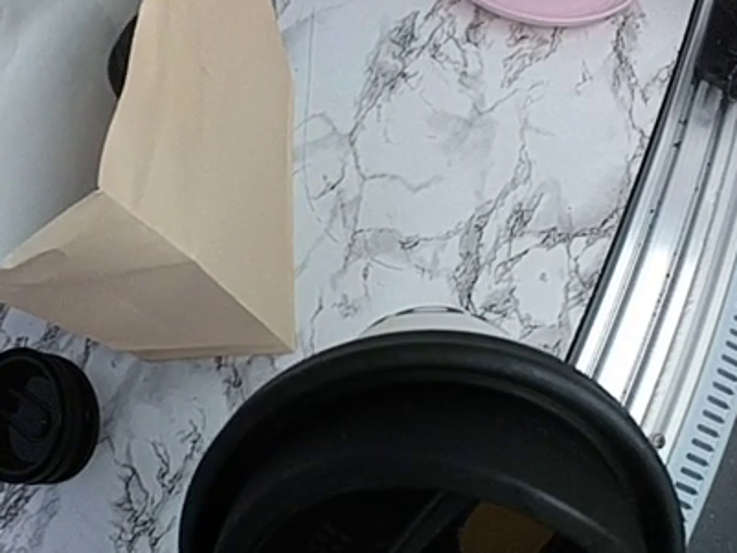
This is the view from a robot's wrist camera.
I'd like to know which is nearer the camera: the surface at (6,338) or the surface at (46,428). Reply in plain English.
Of the surface at (46,428) and the surface at (6,338), the one nearer the lens is the surface at (46,428).
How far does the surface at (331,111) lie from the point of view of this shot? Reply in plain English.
Along the camera's viewing axis, the surface at (331,111) is 45.6 cm out.
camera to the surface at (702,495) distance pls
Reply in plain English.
The range from the camera to the surface at (702,495) is 36.3 cm.
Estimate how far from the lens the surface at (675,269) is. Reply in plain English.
The camera's distance to the surface at (675,269) comes out to 40.7 cm.
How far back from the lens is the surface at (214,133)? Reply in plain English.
The camera is separated from the surface at (214,133) by 24.3 cm.
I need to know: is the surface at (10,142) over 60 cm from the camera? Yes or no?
no
